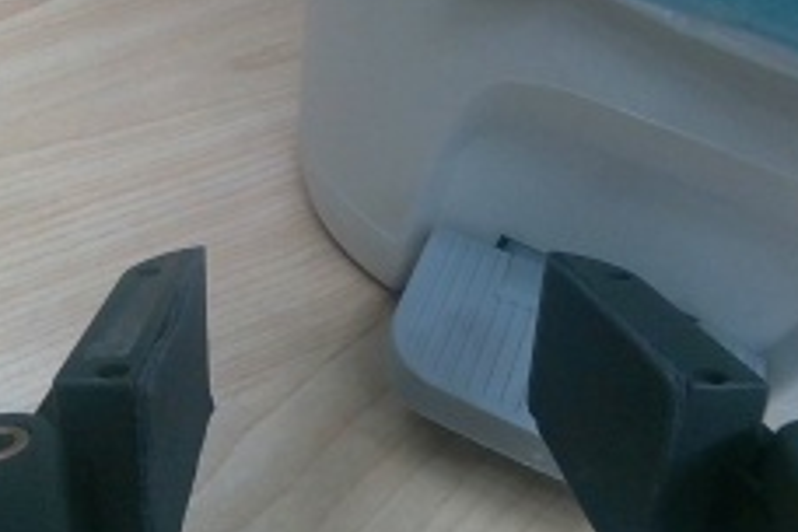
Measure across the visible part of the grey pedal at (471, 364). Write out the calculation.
Actual span ~ 4.2 cm
Opposite edges: (463, 234), (476, 444)
Span in the image = sqrt((476 - 463)**2 + (444 - 234)**2) = 210 px
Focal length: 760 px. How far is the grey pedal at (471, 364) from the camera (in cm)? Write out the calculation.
Distance = focal length * actual span / span in the image = 760 * 4.2 / 210 = 15.2 cm
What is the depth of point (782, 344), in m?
0.140
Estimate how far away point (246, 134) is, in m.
0.205
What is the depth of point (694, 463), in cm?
7.3
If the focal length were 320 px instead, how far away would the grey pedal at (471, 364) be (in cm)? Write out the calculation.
Distance = focal length * actual span / span in the image = 320 * 4.2 / 210 = 6.4 cm
